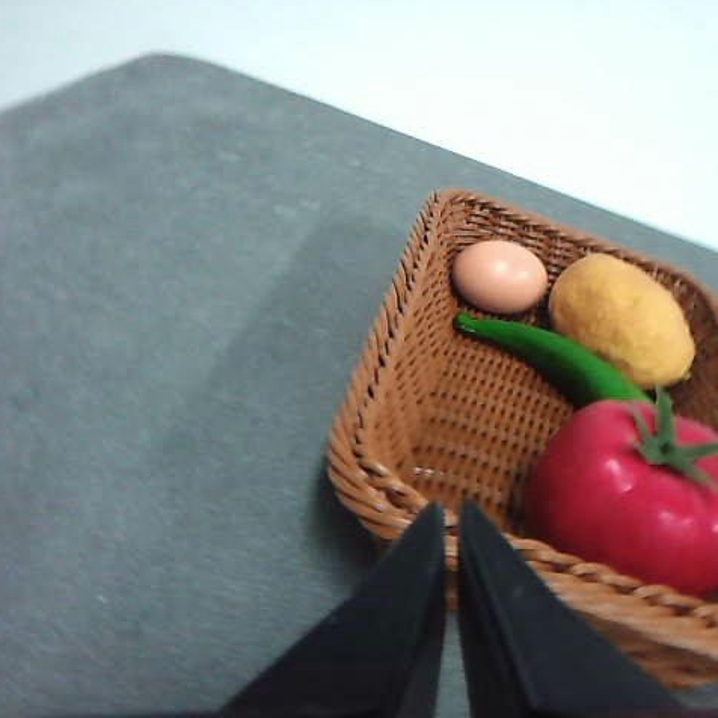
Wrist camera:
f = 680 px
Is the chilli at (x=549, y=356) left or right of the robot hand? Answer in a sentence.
That's right.
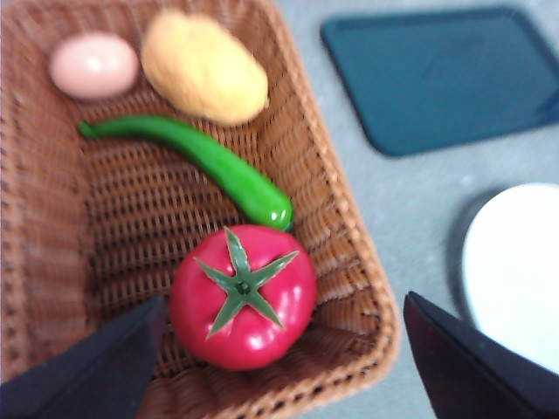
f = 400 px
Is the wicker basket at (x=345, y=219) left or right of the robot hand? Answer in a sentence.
That's right.
